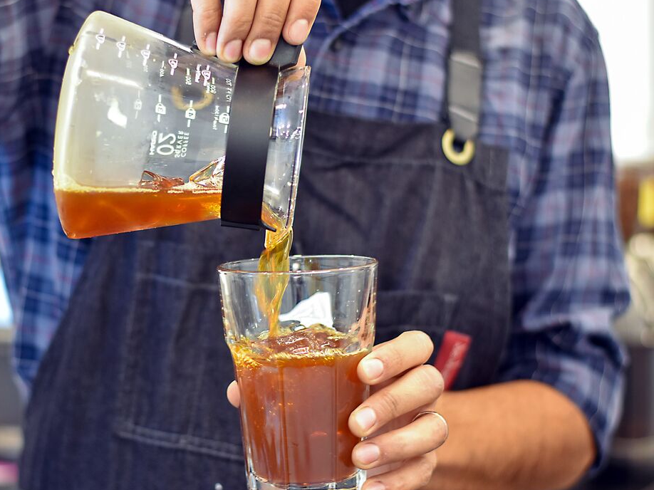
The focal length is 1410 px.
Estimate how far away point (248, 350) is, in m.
0.754
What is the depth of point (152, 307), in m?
0.881
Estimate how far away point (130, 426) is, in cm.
88.0
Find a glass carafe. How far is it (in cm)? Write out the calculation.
Location: (158, 133)
Edges: (57, 121), (300, 148)
Size in the image = sqrt((300 - 57)^2 + (148 - 121)^2) = 244 px
Actual size ≈ 12.4 cm
Distance from the camera = focal length * actual size / size in the image = 1410 * 12.4 / 244 = 71.7 cm
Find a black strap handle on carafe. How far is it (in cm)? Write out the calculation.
Location: (247, 132)
Edges: (244, 228), (251, 63)
Size in the image = sqrt((251 - 244)^2 + (228 - 63)^2) = 165 px
Actual size ≈ 8.1 cm
Distance from the camera = focal length * actual size / size in the image = 1410 * 8.1 / 165 = 69.2 cm
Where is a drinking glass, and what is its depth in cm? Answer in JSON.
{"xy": [300, 372], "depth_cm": 74.3}
